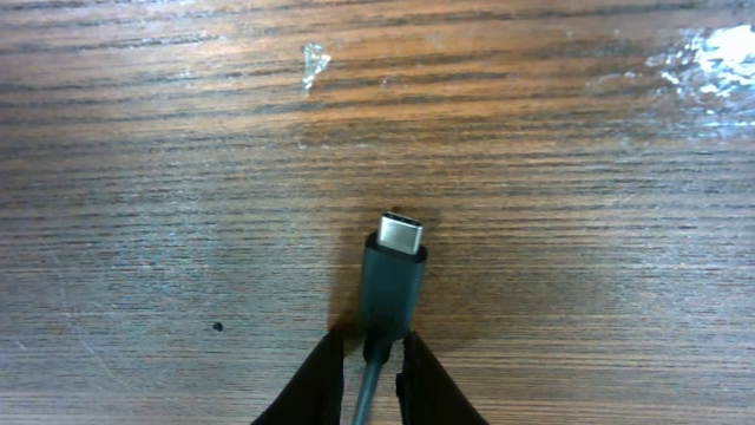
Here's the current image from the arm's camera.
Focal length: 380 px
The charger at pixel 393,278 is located 0.026 m from the end effector's fingertips.
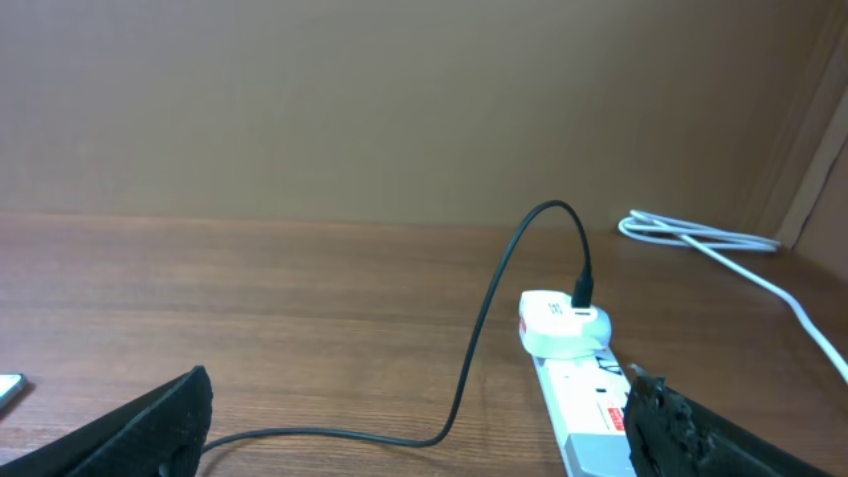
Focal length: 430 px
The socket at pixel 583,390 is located 0.265 m from the end effector's fingertips.
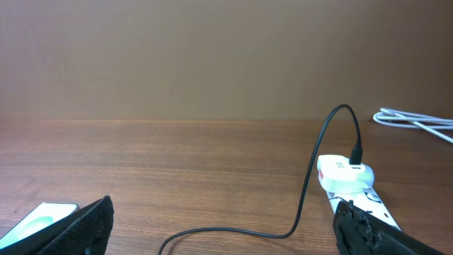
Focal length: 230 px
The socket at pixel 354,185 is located 0.298 m from the end effector's fingertips.
